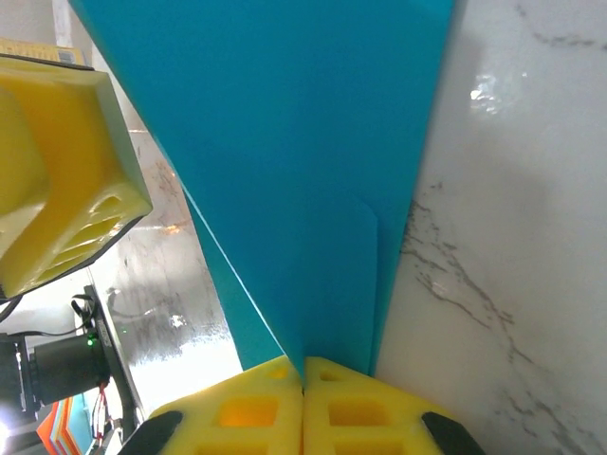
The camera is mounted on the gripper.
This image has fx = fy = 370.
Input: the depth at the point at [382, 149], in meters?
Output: 0.068
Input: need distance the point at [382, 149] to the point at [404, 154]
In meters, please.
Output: 0.004
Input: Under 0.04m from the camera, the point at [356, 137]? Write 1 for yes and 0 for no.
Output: 0
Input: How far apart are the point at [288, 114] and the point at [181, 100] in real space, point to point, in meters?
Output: 0.019
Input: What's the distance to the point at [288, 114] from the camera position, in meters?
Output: 0.068
